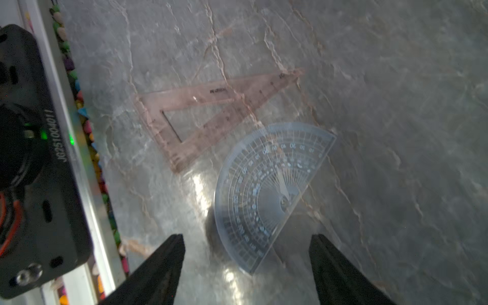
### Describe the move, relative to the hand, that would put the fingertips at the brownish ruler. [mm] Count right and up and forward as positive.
[0, 65, 66]

